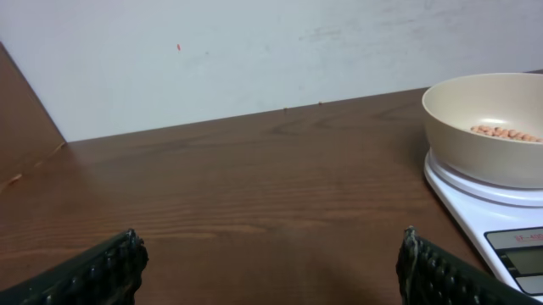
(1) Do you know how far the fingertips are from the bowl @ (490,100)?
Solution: About 37.6 centimeters straight-line.
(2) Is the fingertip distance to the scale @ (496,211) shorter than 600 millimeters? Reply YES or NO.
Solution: YES
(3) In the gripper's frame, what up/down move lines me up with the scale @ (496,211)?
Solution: You'd move 9.2 centimeters down.
